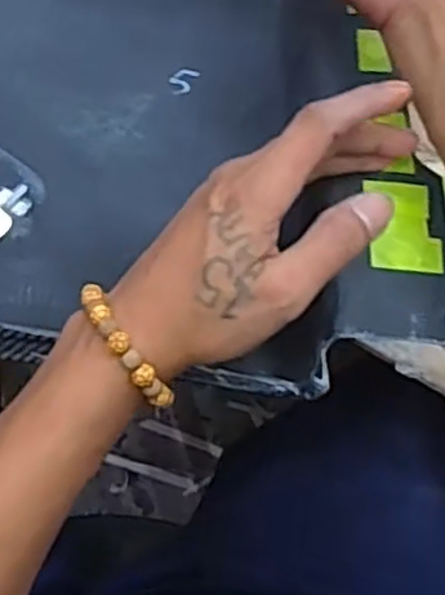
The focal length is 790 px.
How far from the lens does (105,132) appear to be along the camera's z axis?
1.620 feet

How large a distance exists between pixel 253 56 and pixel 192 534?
0.32m

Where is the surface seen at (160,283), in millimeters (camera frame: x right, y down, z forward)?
(-28, -7, 350)

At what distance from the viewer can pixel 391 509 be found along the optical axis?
574mm

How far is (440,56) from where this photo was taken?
373 millimetres

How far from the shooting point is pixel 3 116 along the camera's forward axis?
49.1 cm

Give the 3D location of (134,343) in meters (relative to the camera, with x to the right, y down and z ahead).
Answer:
(-0.039, 0.018, 0.350)

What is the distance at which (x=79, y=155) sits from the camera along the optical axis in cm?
48.6

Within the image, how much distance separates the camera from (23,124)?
0.49 m

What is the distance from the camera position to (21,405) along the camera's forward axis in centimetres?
35.8

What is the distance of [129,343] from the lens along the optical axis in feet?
1.14

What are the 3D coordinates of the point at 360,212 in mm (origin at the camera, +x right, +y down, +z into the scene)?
(59, -39, 351)

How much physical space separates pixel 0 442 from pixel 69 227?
0.521 ft

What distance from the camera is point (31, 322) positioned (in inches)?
18.04
